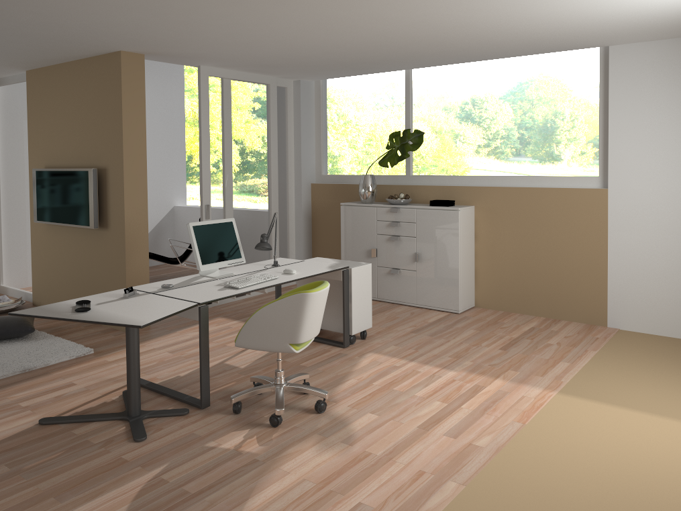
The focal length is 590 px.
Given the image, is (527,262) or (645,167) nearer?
(645,167)

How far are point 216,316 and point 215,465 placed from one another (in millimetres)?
3063

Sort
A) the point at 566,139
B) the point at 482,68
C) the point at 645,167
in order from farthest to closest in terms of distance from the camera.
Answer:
1. the point at 482,68
2. the point at 566,139
3. the point at 645,167

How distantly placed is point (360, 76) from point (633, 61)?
3100mm

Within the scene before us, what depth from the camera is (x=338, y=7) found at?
3.82 metres

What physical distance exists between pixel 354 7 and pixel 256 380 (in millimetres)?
2603

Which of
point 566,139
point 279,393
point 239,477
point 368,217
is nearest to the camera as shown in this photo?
point 239,477

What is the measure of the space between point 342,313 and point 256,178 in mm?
2498

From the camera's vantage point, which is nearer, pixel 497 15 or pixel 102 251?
pixel 497 15

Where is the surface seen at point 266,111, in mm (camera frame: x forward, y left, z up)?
(6999, 895, 1733)

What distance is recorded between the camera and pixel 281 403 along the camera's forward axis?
369 cm

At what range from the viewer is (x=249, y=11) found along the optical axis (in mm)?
3902

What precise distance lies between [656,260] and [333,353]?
119 inches

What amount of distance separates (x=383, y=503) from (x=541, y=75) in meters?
4.52

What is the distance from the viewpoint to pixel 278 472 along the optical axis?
10.4 ft

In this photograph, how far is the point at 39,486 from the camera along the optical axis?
306 centimetres

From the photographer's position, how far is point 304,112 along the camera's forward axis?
7.41 meters

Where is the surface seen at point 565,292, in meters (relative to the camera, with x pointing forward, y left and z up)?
(5.88, -2.20, -0.35)

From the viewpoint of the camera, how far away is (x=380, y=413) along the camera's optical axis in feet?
12.6

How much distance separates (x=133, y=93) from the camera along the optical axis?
5414 mm

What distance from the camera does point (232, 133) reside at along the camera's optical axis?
6.60 metres

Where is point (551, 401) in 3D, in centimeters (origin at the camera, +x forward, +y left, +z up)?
(401, -138, -95)

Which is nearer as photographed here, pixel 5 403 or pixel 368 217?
pixel 5 403
